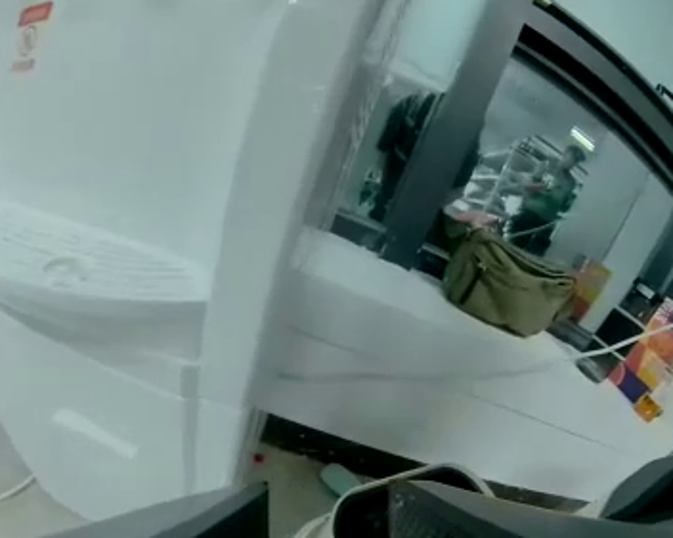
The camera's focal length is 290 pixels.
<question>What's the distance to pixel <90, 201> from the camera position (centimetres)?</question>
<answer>About 13.0 cm from the camera.</answer>
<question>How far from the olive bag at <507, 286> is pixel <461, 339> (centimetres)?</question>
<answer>Looks like 14.6 cm.</answer>
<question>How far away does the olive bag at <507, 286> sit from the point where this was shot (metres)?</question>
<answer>I'd estimate 0.478 m.</answer>
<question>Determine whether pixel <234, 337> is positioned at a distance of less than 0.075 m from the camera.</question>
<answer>no</answer>
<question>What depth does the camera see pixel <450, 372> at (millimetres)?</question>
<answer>Roughly 438 mm from the viewpoint.</answer>
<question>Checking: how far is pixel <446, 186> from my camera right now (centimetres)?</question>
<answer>That's 58.8 cm.</answer>
